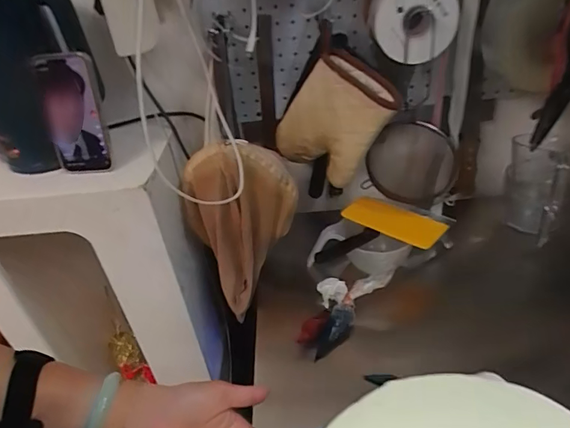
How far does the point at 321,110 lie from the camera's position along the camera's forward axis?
2.083 feet

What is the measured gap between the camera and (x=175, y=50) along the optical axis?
2.303 feet

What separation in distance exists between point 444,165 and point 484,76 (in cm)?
20.2

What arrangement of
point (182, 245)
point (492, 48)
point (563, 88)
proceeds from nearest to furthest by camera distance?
point (563, 88), point (492, 48), point (182, 245)

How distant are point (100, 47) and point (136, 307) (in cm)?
44.3

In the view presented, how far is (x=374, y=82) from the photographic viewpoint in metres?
0.608

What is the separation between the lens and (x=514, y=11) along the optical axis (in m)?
0.624

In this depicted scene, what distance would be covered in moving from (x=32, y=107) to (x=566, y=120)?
2.893 ft

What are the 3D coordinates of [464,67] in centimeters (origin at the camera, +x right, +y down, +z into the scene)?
(26.1, -21.3, 62.8)

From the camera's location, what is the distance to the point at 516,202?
83.4 centimetres

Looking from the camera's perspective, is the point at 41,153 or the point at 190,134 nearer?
the point at 41,153

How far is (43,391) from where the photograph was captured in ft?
1.200

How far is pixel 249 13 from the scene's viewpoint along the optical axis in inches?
25.14

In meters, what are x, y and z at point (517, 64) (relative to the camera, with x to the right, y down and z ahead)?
(0.398, -0.256, 0.741)

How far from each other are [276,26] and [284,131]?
178 millimetres

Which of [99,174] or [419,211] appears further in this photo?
[419,211]

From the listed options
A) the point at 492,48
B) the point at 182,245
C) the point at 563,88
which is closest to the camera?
the point at 563,88

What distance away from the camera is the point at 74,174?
25.06 inches

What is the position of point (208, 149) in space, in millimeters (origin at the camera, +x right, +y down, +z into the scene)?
(-119, -100, 675)

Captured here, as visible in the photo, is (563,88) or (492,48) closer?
(563,88)

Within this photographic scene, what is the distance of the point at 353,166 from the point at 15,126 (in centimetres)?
49.7

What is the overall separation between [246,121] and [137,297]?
37.9cm

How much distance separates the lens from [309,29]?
70.3cm
